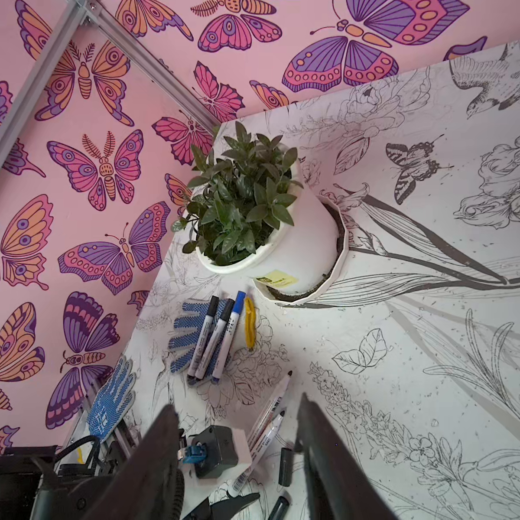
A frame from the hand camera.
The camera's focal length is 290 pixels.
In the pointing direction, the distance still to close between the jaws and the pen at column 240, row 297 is 33.7cm.
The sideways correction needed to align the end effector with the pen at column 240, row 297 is 1.0cm to the right.
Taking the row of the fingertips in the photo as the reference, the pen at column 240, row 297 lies above it.
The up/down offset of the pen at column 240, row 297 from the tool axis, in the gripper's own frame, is 18.9cm down.
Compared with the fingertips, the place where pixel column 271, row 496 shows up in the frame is lower.
